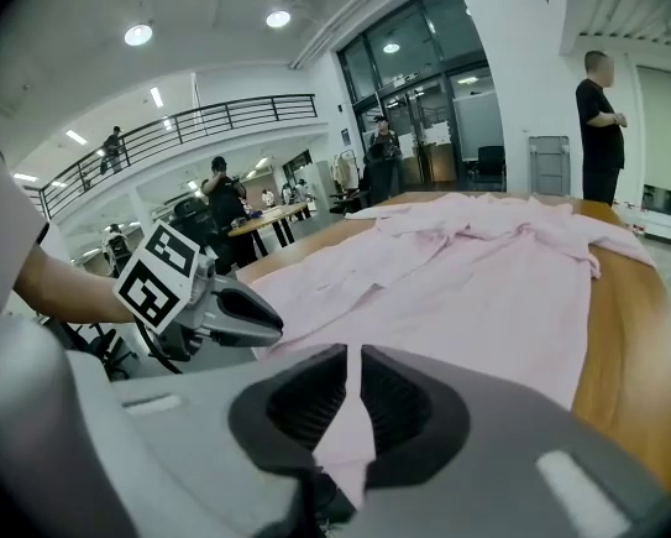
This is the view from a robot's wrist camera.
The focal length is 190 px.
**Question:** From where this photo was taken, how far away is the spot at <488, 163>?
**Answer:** Looks like 234.5 centimeters.

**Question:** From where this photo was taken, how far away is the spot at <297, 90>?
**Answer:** Looks like 408.3 centimeters.

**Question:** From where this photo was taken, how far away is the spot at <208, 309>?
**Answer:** Looks like 19.2 centimeters.

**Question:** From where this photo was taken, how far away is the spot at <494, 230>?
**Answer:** Looks like 32.8 centimeters.

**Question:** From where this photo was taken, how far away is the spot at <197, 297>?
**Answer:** Looks like 18.1 centimeters.

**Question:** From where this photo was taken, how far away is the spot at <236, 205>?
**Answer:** Looks like 218.5 centimeters.

